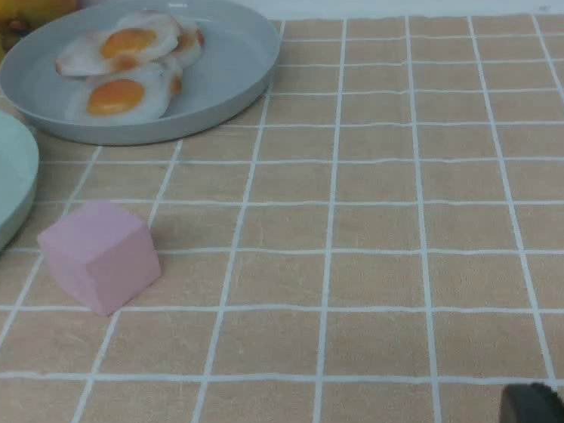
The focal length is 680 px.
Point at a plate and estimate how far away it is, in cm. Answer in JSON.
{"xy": [226, 81], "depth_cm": 46.2}
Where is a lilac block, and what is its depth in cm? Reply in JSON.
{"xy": [99, 252], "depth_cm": 29.8}
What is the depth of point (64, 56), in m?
0.49
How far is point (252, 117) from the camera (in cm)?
44.1
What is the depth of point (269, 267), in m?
0.34
